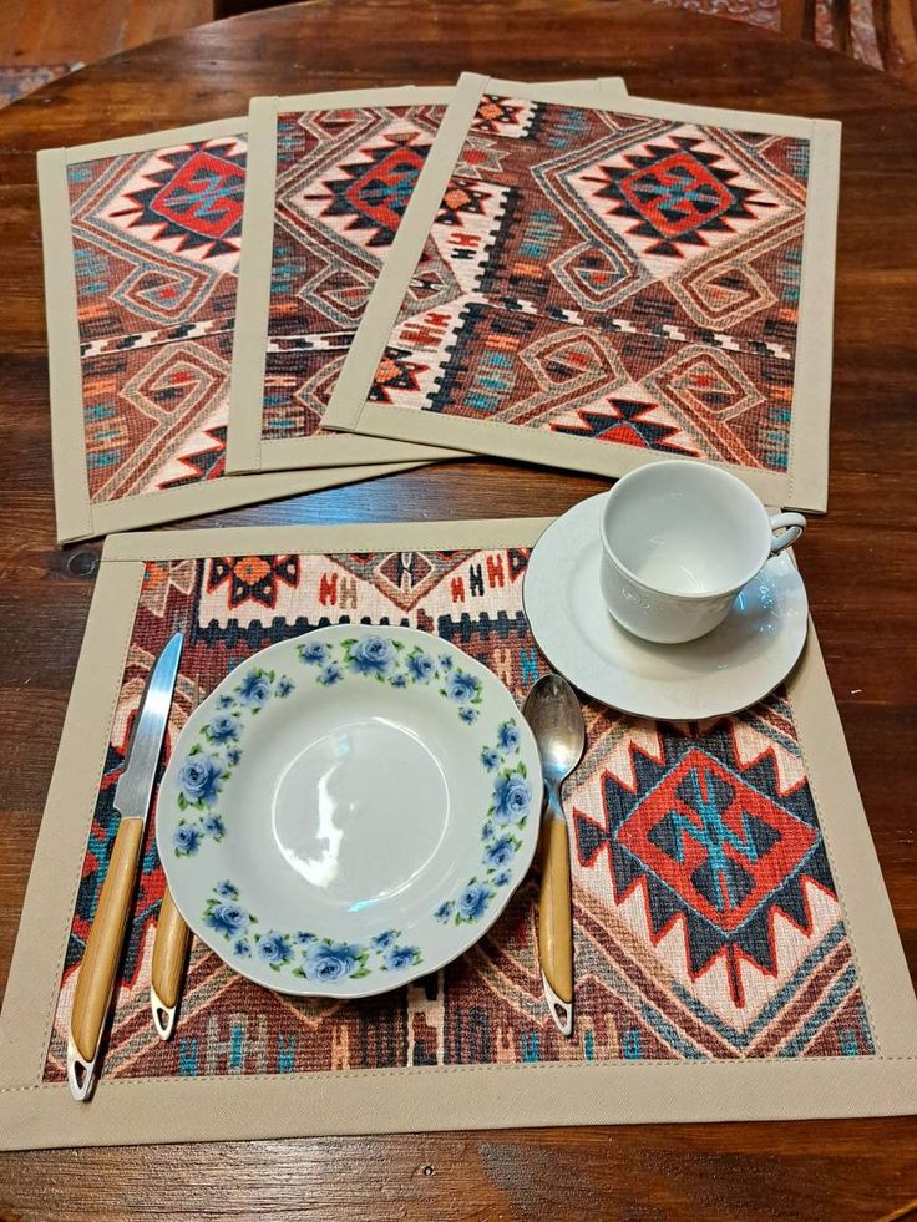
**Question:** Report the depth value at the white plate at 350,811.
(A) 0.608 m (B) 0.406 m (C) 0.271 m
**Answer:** (A) 0.608 m

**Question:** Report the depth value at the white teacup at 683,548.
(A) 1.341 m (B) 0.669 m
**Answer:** (B) 0.669 m

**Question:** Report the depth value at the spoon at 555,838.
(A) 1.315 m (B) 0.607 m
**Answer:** (B) 0.607 m

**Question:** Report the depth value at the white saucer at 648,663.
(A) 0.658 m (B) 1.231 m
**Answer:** (A) 0.658 m

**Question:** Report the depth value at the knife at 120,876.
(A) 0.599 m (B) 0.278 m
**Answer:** (A) 0.599 m

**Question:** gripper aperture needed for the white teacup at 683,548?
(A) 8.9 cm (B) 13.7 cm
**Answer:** (A) 8.9 cm

